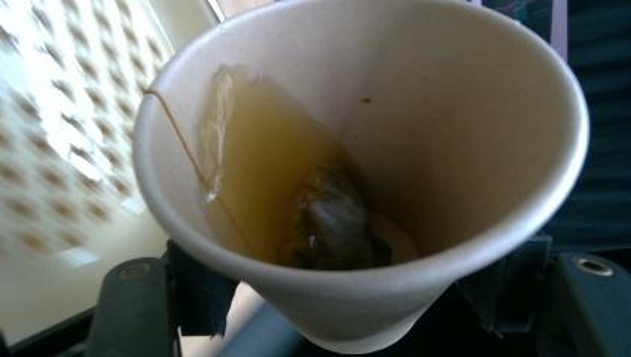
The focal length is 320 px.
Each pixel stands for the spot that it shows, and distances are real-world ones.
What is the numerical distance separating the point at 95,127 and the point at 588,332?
150 mm

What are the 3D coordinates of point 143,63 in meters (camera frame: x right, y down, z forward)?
(-0.073, -0.049, 0.138)

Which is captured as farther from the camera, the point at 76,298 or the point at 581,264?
the point at 76,298

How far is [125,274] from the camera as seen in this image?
64mm

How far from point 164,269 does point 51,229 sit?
0.227 ft

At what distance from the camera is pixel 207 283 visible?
0.070 metres

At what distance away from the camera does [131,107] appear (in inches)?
5.21

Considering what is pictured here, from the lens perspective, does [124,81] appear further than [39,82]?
Yes

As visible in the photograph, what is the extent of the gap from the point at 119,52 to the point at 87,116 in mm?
31

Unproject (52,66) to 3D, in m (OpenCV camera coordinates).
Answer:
(-0.089, -0.038, 0.109)

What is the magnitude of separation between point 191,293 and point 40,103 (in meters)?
0.088

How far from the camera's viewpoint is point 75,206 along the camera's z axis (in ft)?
0.370

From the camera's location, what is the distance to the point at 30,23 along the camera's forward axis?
0.104 meters

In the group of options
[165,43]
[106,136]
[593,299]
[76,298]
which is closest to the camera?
[593,299]

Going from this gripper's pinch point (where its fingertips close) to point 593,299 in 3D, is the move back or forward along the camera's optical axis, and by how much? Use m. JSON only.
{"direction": "back", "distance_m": 0.056}

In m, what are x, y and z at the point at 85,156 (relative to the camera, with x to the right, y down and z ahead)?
(-0.083, -0.008, 0.116)

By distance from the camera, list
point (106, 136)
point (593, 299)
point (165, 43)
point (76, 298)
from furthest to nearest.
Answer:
1. point (165, 43)
2. point (106, 136)
3. point (76, 298)
4. point (593, 299)

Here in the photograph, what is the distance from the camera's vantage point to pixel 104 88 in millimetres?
124

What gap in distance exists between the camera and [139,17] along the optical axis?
0.136 m

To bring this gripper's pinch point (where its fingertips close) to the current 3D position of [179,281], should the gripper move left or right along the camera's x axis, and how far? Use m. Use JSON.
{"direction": "left", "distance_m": 0.038}

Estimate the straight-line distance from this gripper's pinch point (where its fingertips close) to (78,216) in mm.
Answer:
93

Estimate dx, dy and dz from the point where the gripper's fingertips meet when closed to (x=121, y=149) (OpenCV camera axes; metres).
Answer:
(-0.086, -0.018, 0.015)

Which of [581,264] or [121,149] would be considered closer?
[581,264]

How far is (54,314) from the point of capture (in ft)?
0.303

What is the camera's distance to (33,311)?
90 mm

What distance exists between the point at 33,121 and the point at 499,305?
0.145 metres
